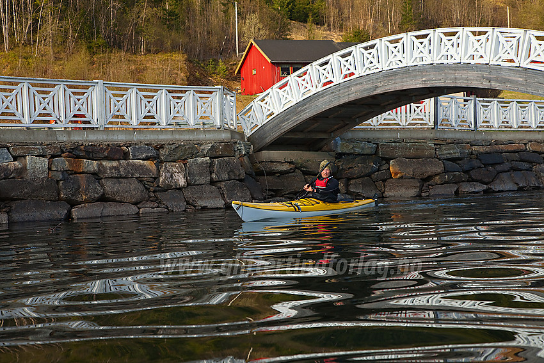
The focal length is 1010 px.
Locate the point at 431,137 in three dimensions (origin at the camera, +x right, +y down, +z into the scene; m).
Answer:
(4.94, -1.35, 31.36)

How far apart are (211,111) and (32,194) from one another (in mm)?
6819

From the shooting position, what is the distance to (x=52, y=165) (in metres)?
21.4

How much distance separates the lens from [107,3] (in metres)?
69.3

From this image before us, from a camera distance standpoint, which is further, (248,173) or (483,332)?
(248,173)

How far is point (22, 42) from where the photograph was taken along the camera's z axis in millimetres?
59219

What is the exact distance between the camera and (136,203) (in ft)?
74.2

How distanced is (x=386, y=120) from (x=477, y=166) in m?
3.38

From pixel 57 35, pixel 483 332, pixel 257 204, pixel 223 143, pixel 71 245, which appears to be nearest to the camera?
pixel 483 332

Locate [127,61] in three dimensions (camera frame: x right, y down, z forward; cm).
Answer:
(-892, -744, 6262)

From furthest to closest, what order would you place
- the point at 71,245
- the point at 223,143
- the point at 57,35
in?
the point at 57,35, the point at 223,143, the point at 71,245

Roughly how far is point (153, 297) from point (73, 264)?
3.17 meters

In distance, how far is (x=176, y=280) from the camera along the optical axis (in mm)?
7492

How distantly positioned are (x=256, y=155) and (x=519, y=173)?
28.5ft

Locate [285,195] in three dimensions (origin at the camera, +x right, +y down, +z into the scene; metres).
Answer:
(0.38, 0.39, 27.73)

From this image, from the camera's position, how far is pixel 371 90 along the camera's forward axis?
23.8 meters

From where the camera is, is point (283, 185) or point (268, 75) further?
point (268, 75)

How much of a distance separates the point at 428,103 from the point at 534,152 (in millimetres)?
4137

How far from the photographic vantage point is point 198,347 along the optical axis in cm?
437

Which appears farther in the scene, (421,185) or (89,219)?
(421,185)

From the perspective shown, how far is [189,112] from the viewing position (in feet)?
82.6

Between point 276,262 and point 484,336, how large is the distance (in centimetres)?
450

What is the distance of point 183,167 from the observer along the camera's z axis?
78.7 ft
